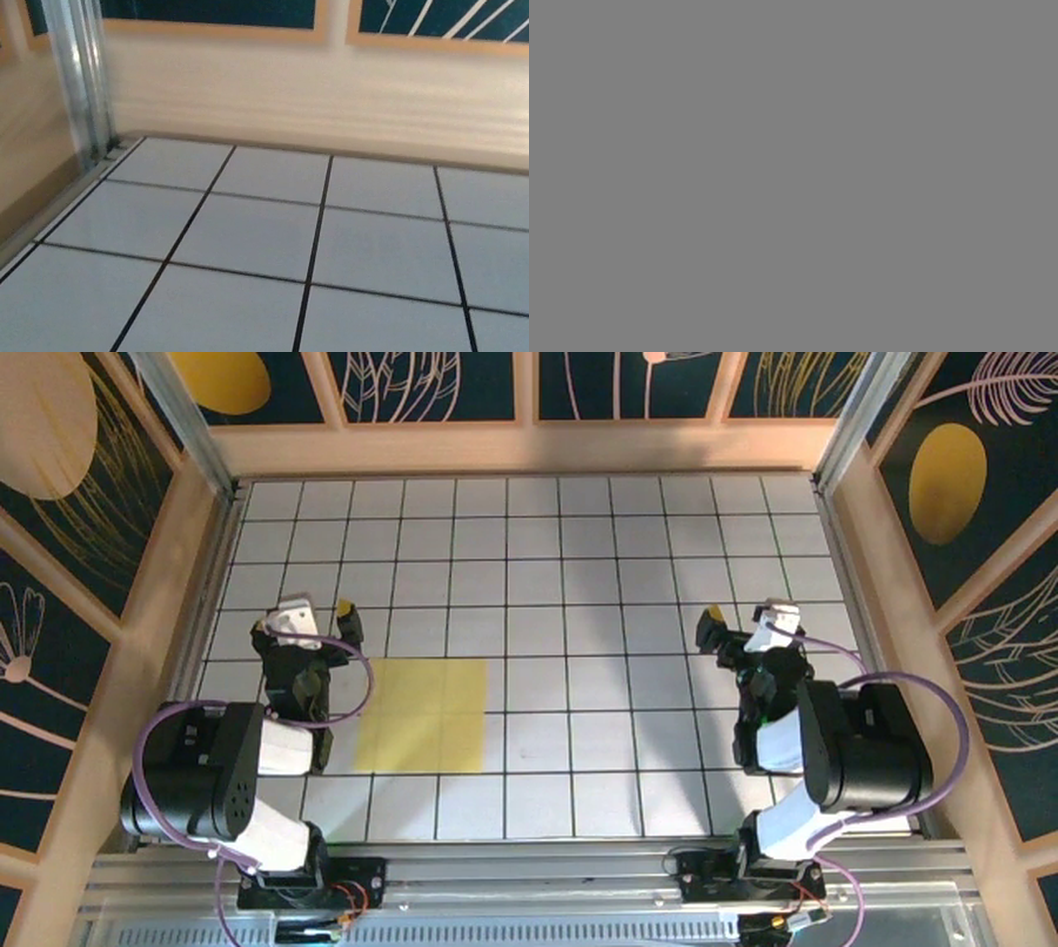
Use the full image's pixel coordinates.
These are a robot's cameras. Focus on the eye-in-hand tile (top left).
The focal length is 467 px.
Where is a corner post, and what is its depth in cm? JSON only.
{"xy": [76, 53], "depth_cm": 45.8}
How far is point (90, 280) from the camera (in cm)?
30.8
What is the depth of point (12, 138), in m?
0.413
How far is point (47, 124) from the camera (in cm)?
45.7
